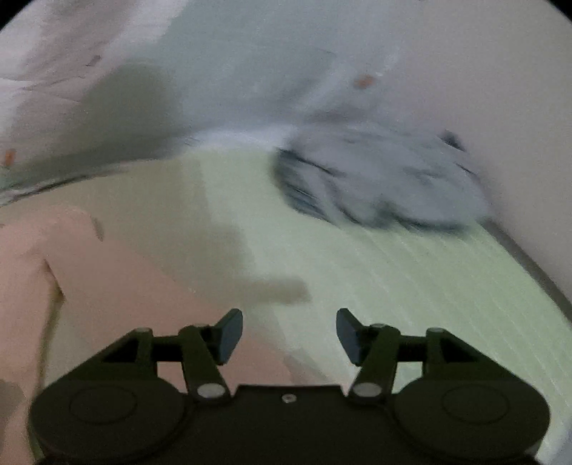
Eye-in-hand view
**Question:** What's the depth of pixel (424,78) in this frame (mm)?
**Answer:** Looking through the camera, pixel (424,78) is about 473 mm away.

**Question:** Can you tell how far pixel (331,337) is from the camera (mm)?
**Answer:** The photo places pixel (331,337) at a depth of 219 mm.

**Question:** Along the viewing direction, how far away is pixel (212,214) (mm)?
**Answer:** The z-distance from the camera to pixel (212,214) is 348 mm.

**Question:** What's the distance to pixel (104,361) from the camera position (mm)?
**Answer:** Pixel (104,361) sits 61 mm from the camera.

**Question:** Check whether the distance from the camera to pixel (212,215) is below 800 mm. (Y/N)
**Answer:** Y

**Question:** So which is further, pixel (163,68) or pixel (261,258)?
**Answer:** Between pixel (163,68) and pixel (261,258), the more distant from the lens is pixel (163,68).

